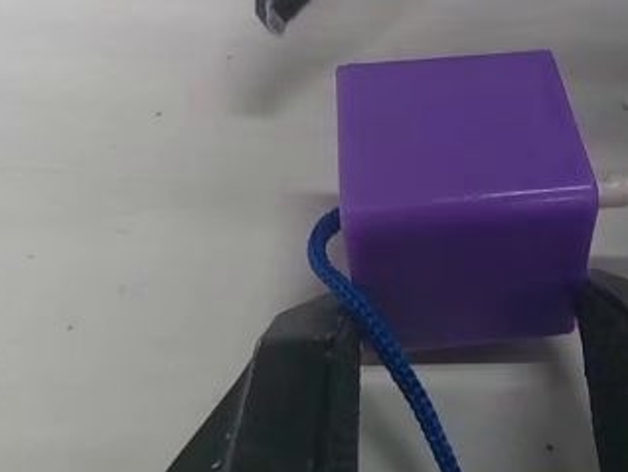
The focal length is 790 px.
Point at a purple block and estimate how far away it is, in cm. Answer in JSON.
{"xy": [461, 198], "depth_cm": 9.0}
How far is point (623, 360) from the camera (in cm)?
7.9
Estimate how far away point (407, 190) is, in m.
0.091
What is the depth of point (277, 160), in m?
0.134
